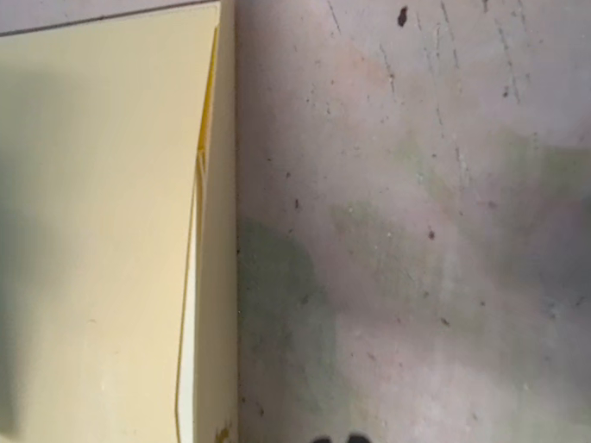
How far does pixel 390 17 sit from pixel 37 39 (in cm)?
13.1

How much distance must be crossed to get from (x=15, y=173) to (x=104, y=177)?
45 mm

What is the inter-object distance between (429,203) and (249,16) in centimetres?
7.1

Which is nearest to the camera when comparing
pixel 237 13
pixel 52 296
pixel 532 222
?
pixel 532 222

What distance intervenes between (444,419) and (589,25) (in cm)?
9.1

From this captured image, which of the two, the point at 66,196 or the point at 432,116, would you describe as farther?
the point at 66,196

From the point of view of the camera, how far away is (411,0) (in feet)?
0.451

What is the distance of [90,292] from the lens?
0.200 metres

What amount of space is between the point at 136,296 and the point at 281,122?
0.072m

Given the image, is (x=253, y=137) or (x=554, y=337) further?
(x=253, y=137)

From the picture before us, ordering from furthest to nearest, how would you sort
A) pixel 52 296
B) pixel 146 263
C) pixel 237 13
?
pixel 52 296 > pixel 146 263 > pixel 237 13

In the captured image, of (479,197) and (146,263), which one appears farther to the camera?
(146,263)

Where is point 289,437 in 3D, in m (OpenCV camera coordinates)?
(-0.001, 0.053, 0.166)

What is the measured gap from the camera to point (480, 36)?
0.130 m

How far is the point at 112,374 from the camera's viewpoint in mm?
197

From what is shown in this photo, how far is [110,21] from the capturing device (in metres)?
0.187

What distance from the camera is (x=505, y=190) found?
131 millimetres

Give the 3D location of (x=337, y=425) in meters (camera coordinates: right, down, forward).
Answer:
(0.012, 0.048, 0.158)

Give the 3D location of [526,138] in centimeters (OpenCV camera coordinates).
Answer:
(5.3, -1.8, 12.7)

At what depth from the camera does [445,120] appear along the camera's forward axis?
0.447 feet

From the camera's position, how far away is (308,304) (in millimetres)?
159

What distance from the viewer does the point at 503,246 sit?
0.132 meters
